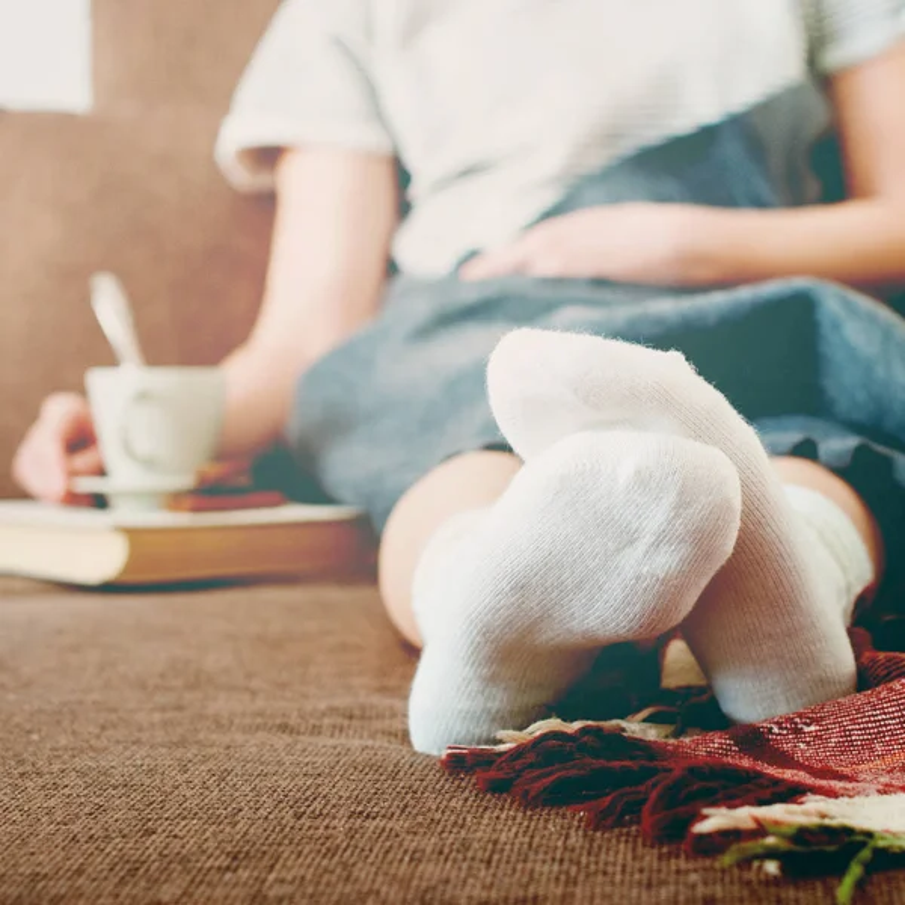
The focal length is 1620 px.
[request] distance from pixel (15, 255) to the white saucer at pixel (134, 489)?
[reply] It comes to 24.7 cm.
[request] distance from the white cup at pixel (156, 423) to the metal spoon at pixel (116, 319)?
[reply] It comes to 10.1 cm.
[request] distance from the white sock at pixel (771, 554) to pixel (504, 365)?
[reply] It comes to 12.5 cm.
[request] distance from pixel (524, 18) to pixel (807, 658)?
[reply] It comes to 52.2 cm.
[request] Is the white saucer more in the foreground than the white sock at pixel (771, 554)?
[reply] no
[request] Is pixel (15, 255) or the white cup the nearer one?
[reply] The white cup, by the look of it.
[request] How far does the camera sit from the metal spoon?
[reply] 105.1 cm.
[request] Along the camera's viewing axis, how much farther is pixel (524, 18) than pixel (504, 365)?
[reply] By about 38.9 cm.
